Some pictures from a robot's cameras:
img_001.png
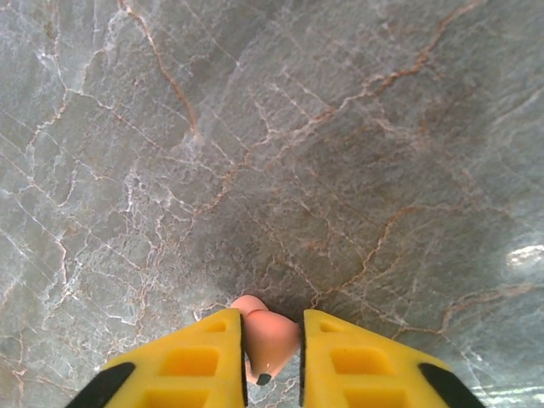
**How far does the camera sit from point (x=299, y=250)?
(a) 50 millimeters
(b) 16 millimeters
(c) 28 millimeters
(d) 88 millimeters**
d

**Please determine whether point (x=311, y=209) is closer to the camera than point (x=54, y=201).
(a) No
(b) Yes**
b

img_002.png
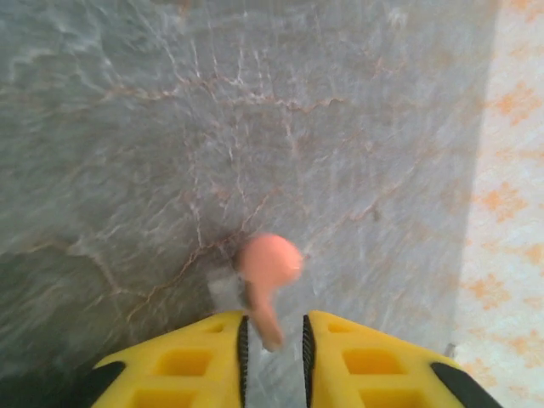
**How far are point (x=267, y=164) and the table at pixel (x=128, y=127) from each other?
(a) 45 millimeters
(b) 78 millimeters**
a

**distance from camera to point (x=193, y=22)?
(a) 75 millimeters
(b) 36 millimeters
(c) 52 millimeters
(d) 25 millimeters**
a

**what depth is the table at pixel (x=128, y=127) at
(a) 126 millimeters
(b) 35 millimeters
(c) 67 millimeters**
c

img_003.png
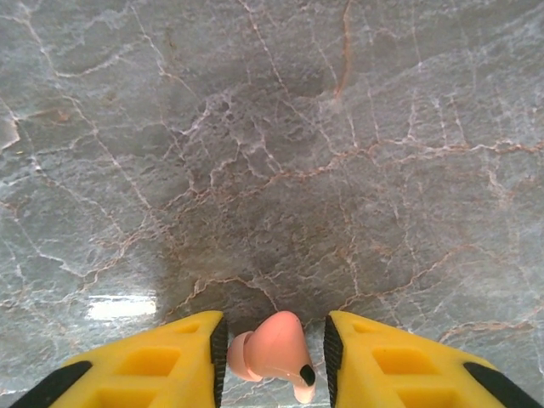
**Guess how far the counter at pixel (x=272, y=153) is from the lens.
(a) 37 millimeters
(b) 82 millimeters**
b

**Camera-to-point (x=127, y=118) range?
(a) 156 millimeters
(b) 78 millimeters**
b

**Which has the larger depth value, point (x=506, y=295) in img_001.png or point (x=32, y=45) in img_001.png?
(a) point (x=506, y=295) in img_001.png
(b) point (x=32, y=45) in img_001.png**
b

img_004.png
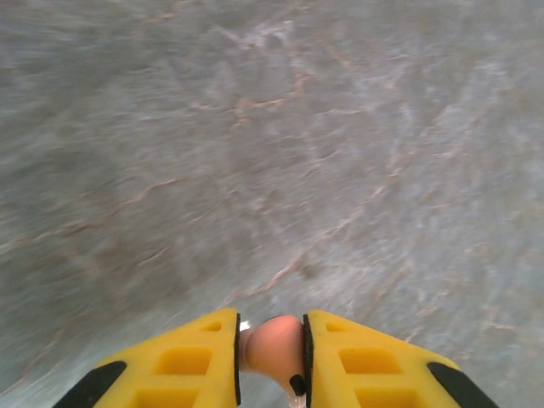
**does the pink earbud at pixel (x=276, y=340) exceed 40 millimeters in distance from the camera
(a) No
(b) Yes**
b

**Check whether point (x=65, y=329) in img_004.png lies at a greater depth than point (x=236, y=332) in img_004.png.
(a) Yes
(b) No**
a

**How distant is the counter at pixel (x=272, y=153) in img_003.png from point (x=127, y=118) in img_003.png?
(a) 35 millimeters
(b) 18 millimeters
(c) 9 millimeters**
a

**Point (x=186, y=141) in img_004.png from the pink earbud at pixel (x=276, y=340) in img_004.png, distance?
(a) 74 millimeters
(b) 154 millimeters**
a

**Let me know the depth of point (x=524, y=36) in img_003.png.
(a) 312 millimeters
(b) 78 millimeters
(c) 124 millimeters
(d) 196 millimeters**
b

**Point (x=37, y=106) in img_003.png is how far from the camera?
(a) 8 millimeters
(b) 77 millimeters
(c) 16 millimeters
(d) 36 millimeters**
b

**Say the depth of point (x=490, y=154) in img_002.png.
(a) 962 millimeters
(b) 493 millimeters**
b

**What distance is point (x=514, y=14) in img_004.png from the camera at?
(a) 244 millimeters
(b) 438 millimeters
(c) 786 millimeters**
a

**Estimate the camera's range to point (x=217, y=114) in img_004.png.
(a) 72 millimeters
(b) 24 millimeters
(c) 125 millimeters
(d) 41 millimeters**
c

